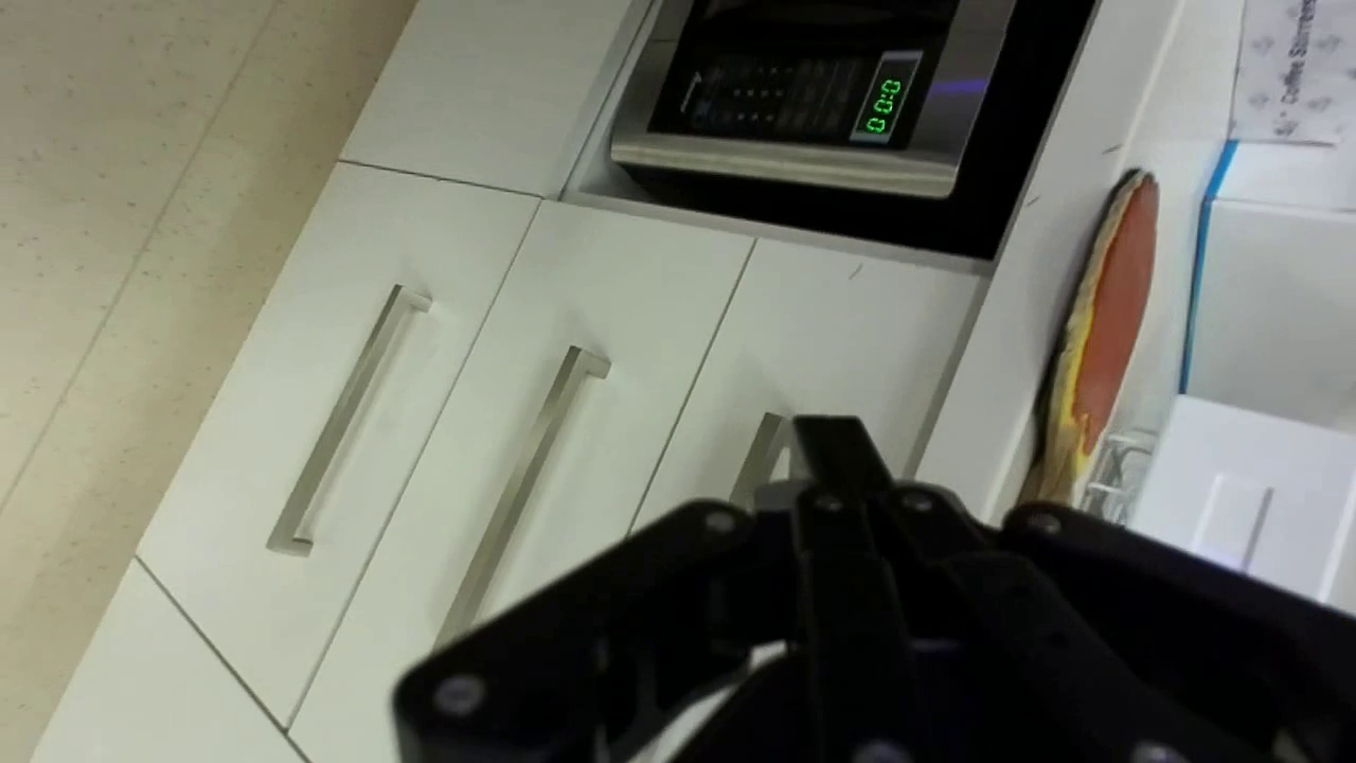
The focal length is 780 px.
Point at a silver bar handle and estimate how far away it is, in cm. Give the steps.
Position in the image: (289, 538)
Edge pixels: (285, 552), (413, 290)
Apparent span = √((413 − 285)² + (552 − 290)²) = 292 px
Actual span ≈ 24.5 cm
Depth = focal length × actual span ÷ apparent span = 780 × 24.5 ÷ 292 = 65.4 cm
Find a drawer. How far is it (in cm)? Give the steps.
Position in the image: (308, 443)
Edge pixels: (211, 641), (434, 180)
Apparent span = √((434 − 211)² + (641 − 180)²) = 512 px
Actual span ≈ 46.7 cm
Depth = focal length × actual span ÷ apparent span = 780 × 46.7 ÷ 512 = 71.1 cm
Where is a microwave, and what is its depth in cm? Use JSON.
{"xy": [826, 114], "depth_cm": 53.2}
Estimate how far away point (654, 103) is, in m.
0.63
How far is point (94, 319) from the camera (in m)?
0.79
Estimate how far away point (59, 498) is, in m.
0.80
